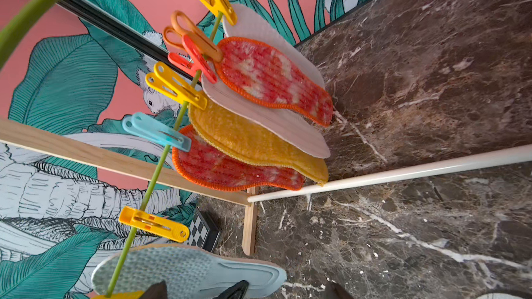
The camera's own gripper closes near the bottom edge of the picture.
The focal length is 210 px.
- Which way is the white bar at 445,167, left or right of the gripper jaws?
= right
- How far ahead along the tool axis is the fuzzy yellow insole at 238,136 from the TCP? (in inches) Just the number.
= 6.1
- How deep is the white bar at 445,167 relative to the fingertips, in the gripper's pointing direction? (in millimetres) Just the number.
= 135
